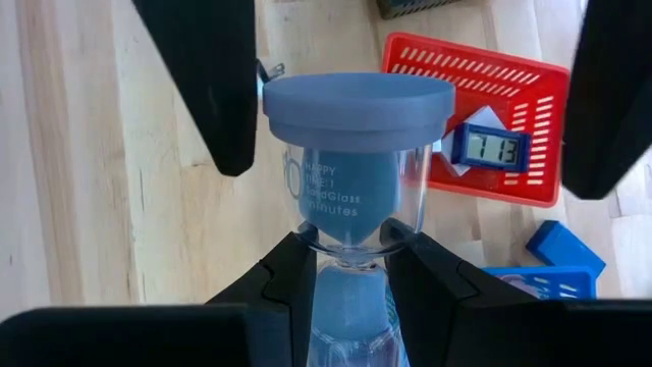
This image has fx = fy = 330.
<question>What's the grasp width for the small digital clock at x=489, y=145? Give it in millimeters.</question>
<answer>36 millimetres</answer>
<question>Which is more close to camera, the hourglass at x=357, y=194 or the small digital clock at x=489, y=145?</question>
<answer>The hourglass</answer>
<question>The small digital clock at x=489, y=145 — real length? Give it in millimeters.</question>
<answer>64 millimetres</answer>
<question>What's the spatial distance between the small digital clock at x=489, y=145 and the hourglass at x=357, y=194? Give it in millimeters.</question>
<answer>249 millimetres</answer>
